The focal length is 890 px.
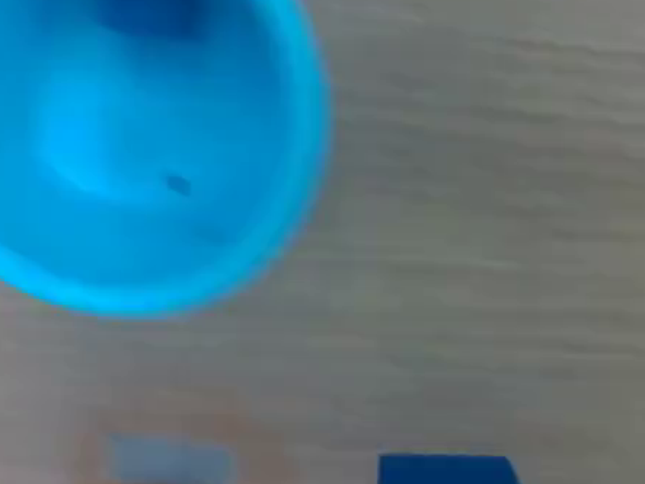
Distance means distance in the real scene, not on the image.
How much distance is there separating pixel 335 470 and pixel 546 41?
15.8 cm

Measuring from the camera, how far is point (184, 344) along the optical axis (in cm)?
29.6

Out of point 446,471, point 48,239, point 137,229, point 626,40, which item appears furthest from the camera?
point 626,40

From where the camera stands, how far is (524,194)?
0.939 feet

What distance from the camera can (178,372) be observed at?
0.981 feet

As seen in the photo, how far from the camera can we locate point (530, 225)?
289mm

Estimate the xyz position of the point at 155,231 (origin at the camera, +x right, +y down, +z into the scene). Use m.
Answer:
(-0.048, -0.003, 0.251)

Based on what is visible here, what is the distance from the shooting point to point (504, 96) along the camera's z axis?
27.7 cm

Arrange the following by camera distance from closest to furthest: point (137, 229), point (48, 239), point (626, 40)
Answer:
point (48, 239), point (137, 229), point (626, 40)

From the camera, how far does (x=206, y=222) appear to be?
0.24 m

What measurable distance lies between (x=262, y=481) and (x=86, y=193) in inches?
4.68

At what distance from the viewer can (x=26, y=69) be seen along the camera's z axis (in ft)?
0.86

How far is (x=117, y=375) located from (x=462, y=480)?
164 mm

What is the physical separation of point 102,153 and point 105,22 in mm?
39

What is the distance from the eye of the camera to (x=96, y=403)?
0.30 meters

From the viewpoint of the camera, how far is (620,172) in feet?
0.94

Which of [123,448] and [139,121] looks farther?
[123,448]

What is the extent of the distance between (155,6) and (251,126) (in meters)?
0.04

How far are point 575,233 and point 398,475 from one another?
5.83 inches

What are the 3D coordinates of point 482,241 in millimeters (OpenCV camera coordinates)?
(52, 0, 290)

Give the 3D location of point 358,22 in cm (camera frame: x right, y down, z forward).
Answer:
(1.1, -6.6, 26.8)

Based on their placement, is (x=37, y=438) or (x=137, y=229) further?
(x=37, y=438)

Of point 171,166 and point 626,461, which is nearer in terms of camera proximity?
point 171,166
